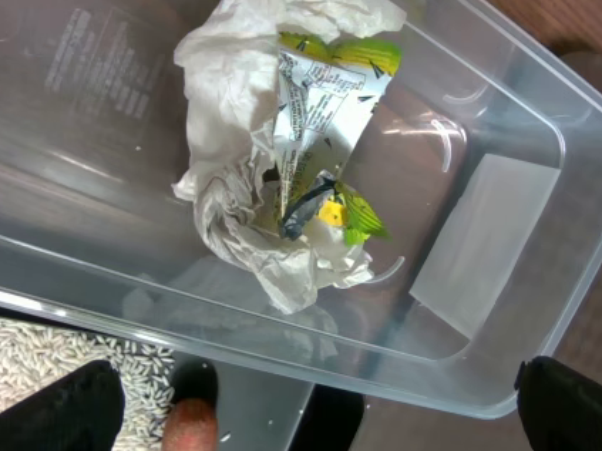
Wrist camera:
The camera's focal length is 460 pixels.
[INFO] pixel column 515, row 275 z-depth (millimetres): 210
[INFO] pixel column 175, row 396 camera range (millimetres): 247
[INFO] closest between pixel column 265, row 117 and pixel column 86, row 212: pixel column 265, row 117
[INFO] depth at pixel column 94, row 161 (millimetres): 206
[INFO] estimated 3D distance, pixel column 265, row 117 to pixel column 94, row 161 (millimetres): 83
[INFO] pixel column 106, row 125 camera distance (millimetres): 203
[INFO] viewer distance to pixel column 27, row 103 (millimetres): 192
